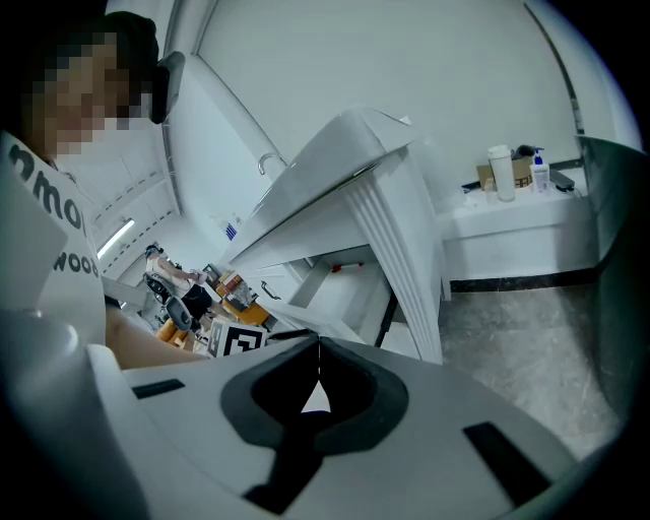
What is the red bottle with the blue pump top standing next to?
The bottle is white; it's beside a white cylindrical container.
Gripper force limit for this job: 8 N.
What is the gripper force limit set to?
The gripper force limit is set to 8 N.
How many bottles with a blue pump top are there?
One
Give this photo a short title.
Gripper facing a white bathroom vanity
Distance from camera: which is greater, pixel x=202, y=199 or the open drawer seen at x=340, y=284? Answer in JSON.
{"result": "pixel x=202, y=199"}
